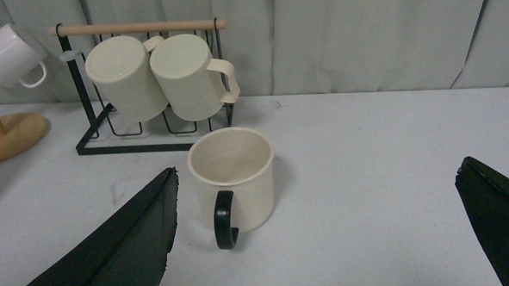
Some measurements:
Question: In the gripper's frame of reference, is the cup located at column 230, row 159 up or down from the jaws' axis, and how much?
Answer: 229 mm down

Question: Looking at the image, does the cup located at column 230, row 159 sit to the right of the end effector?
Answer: no

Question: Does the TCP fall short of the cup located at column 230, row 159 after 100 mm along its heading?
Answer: yes

